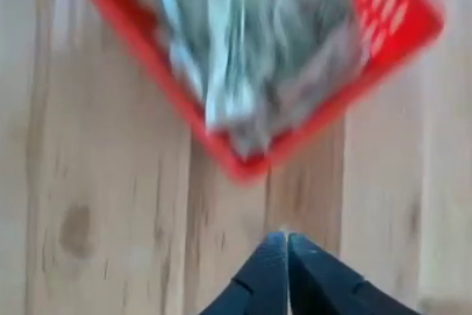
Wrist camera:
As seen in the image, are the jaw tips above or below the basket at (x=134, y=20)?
below
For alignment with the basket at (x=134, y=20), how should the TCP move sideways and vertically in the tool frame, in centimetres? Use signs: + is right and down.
-7, -6
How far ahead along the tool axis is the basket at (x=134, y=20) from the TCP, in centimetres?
10
